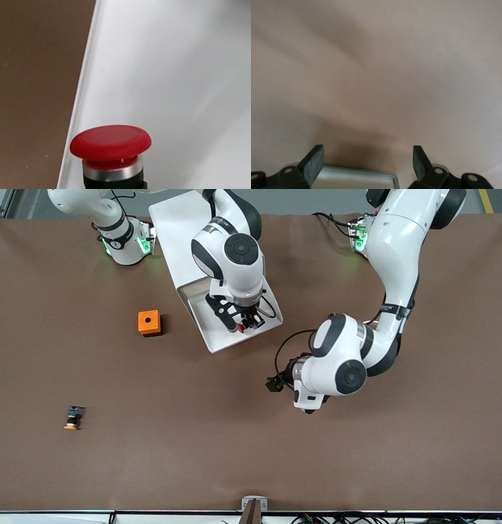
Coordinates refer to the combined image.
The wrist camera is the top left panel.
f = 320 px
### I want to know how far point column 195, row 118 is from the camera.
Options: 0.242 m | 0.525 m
0.242 m

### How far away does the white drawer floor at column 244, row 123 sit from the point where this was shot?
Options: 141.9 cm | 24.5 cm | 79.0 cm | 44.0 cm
24.5 cm

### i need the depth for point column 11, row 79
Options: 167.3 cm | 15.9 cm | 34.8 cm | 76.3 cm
34.8 cm

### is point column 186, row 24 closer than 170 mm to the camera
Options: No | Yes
No

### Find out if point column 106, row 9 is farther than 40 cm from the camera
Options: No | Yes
No

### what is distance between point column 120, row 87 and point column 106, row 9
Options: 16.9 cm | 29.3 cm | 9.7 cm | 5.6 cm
5.6 cm

